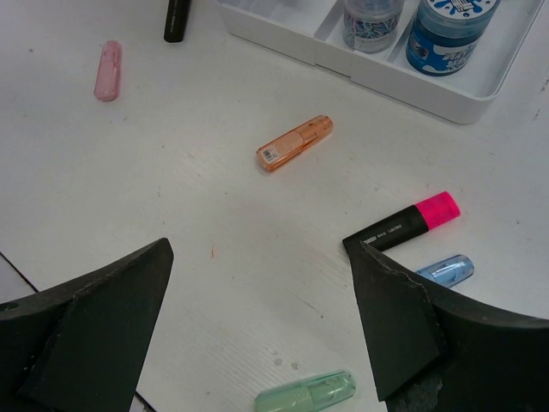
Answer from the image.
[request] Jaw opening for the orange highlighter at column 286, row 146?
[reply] 2.5 centimeters
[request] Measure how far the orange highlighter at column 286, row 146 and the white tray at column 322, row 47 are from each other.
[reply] 11.0 centimeters
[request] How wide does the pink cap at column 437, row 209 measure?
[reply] 3.1 centimeters
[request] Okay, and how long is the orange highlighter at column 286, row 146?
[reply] 8.4 centimeters
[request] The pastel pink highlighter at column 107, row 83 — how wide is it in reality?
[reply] 2.7 centimeters
